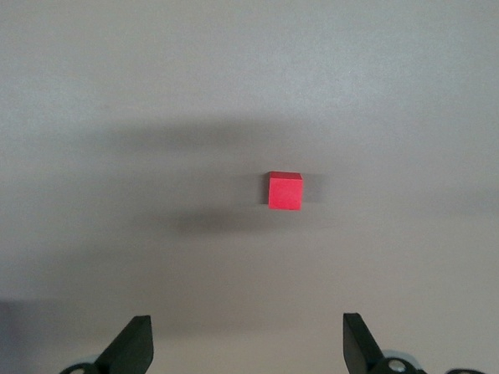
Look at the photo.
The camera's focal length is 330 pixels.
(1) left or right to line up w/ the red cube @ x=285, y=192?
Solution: For the red cube @ x=285, y=192, it's right.
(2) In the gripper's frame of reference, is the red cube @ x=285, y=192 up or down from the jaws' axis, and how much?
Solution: Shift 1.9 inches up.
